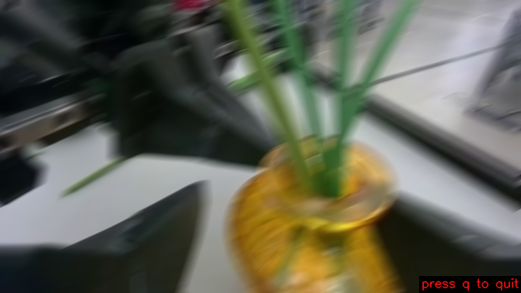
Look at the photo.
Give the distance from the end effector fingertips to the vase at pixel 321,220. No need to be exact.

3 cm

